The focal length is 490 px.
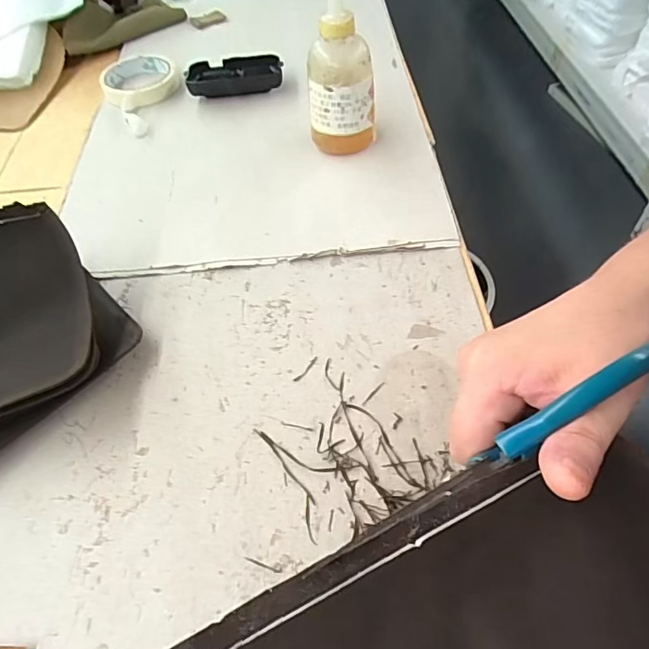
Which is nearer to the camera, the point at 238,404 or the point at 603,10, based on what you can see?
the point at 238,404

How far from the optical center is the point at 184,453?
0.319 metres

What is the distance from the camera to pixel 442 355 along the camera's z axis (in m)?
0.348

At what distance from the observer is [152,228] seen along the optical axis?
0.447 m

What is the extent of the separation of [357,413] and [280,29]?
0.591 m

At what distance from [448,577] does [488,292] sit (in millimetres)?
892

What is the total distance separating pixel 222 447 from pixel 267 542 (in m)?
0.068

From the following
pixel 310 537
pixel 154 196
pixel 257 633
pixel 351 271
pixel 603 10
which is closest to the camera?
pixel 257 633

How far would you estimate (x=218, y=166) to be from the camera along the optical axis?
0.499m

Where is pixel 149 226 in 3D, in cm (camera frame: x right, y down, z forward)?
(-16.1, -9.0, 44.9)

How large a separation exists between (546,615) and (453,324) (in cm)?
22.3

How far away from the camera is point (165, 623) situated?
0.261 metres

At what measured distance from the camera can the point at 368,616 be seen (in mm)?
160

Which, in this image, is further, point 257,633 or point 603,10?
point 603,10

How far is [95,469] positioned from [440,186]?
0.361 m

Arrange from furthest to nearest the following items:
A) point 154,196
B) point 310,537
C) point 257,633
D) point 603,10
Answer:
point 603,10, point 154,196, point 310,537, point 257,633

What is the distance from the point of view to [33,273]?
0.343 metres

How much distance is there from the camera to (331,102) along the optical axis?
1.471ft

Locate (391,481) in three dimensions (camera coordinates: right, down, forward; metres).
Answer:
(0.041, 0.096, 0.298)

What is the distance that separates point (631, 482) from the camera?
0.204 m

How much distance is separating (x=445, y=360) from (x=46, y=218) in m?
0.299

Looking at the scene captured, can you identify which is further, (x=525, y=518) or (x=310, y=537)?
(x=310, y=537)

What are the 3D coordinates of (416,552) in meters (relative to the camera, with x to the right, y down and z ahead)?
(0.032, 0.080, 0.172)
